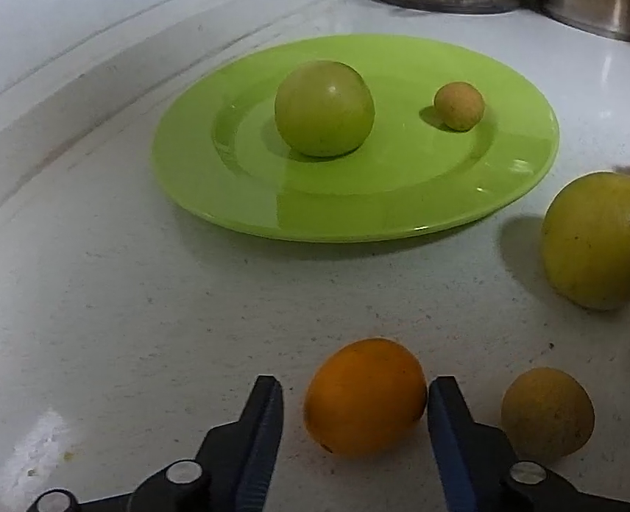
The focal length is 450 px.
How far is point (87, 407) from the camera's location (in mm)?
145

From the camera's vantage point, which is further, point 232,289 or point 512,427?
point 232,289

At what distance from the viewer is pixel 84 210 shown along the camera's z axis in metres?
0.230

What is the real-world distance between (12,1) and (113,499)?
30.6 cm

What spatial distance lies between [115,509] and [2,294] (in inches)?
6.94

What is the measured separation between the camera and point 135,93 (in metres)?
0.322

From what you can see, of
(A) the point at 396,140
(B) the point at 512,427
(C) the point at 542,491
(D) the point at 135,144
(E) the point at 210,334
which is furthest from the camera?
(D) the point at 135,144

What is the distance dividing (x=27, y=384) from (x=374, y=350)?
0.467 feet

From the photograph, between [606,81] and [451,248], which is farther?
[606,81]

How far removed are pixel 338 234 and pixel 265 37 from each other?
12.17 inches

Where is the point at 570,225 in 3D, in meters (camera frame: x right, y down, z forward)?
(0.084, -0.011, 0.133)

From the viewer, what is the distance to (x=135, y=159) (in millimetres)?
260

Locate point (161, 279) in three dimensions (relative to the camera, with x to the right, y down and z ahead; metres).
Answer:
(-0.066, 0.009, 0.186)

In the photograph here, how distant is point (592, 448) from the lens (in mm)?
112

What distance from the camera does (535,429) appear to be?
0.104 metres

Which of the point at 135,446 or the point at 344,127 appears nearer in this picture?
the point at 135,446

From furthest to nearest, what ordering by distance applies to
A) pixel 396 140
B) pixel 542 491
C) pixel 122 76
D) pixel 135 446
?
pixel 122 76, pixel 396 140, pixel 135 446, pixel 542 491

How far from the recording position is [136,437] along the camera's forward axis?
0.136 meters

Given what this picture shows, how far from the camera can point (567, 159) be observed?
0.214m

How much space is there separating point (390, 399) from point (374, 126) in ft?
0.555

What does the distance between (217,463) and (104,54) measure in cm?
31.6

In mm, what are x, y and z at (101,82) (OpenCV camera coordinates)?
(-160, -129, 292)

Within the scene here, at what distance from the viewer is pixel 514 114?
0.222m
